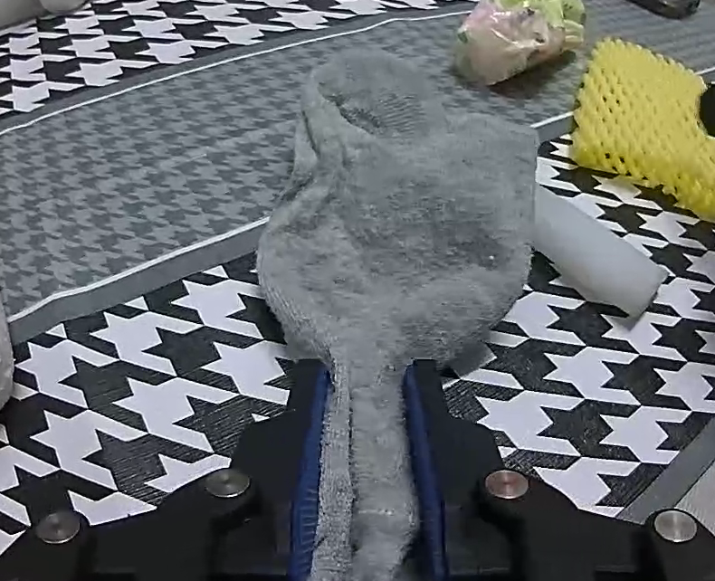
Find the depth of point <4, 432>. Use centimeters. Around 11.8 cm.
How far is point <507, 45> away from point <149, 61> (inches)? I'd say 6.4 in.
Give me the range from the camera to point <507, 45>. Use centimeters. It's roughly 21.1 cm from the lens.
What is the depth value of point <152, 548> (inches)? I'd say 2.6 in.
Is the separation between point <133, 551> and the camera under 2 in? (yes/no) no
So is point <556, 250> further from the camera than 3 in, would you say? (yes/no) yes
